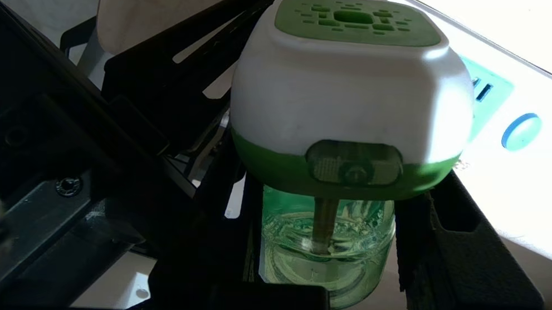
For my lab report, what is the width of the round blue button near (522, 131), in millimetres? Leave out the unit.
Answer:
21
